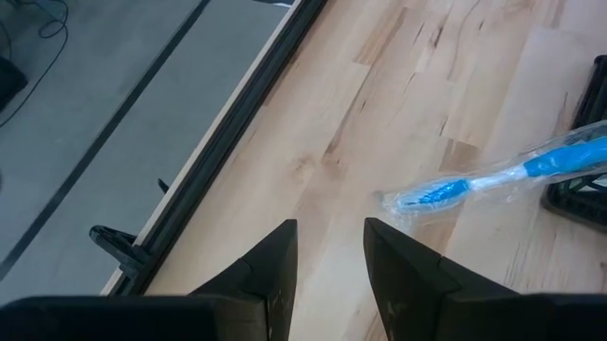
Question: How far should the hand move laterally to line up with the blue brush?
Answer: right: 45 millimeters

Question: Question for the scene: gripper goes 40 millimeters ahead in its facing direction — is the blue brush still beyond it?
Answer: no

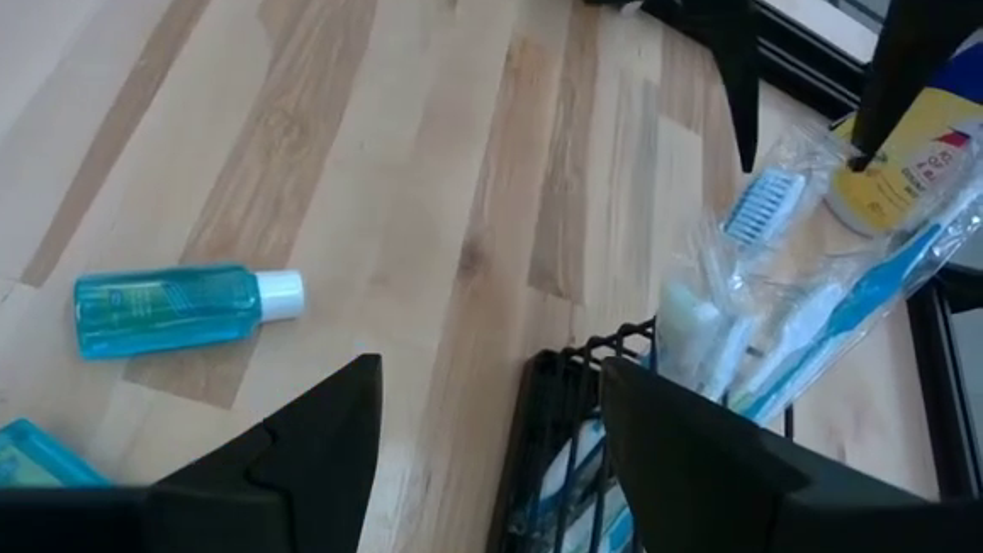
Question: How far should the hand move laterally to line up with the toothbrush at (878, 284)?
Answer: right: 163 millimeters

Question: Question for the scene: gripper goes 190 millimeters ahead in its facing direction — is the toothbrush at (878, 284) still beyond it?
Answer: no

